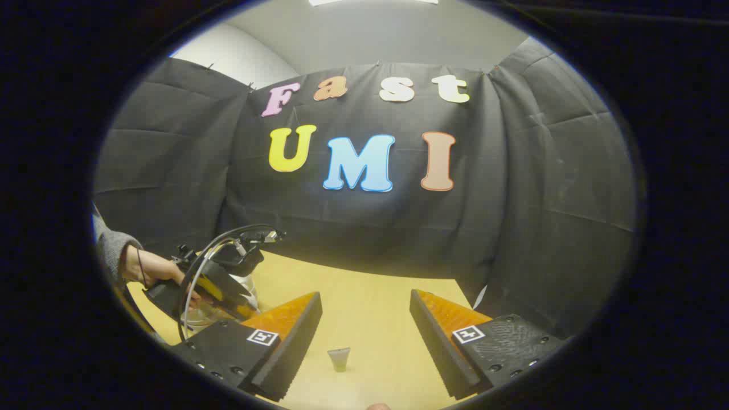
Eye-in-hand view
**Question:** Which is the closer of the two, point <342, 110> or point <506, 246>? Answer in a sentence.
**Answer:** That's point <506, 246>.

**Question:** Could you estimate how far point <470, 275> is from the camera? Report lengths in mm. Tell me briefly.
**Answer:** Looks like 717 millimetres.

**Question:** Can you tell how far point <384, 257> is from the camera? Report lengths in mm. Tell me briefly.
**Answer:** Approximately 813 millimetres.

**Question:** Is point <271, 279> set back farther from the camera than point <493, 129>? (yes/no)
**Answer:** No

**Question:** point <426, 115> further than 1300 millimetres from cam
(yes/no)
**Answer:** No

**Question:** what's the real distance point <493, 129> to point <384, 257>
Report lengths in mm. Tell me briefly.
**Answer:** Just about 910 millimetres.

